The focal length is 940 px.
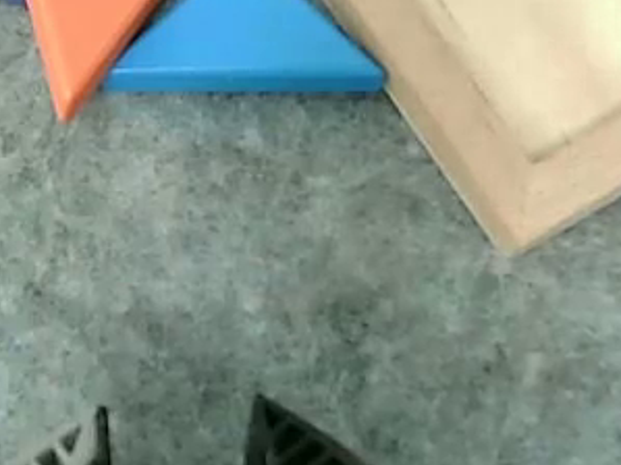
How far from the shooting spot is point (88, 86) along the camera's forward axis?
0.151 meters

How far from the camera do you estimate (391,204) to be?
160mm

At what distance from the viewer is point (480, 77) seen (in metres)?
0.164

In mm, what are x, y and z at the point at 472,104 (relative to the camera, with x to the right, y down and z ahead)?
(27, -21, 163)

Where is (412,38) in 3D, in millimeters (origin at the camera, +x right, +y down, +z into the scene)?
(17, -33, 165)

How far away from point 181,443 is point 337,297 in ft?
0.114

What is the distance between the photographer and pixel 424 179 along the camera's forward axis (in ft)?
0.532

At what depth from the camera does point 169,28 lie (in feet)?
0.517

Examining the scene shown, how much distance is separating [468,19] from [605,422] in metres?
0.070

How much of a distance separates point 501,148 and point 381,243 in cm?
2.5

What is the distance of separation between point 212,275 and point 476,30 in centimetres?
6.0

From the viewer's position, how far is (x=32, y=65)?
0.165 metres

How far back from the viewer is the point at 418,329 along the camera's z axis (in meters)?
0.154

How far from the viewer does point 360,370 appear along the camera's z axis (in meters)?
0.151
